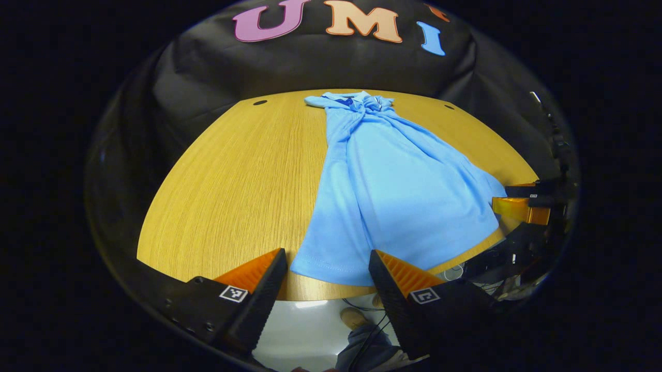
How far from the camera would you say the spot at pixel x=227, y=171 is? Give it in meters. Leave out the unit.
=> 0.216
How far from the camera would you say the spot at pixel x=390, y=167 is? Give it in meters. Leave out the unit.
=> 0.215
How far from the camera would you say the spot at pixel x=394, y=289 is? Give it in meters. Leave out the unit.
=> 0.079
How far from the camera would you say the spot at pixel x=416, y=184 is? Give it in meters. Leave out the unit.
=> 0.191
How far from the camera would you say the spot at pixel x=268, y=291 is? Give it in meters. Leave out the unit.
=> 0.083
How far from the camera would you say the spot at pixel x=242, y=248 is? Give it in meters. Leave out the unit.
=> 0.137
